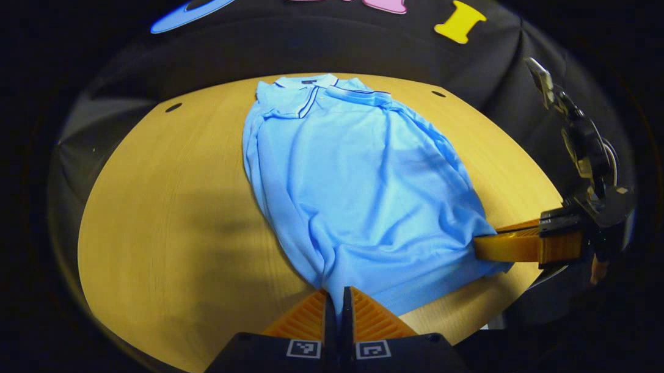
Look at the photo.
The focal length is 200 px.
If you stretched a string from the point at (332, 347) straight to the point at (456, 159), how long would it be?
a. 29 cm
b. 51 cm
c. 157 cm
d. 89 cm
a. 29 cm
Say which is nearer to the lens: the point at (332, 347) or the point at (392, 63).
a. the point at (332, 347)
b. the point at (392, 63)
a. the point at (332, 347)
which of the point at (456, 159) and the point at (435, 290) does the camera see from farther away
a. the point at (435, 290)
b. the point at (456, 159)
b. the point at (456, 159)
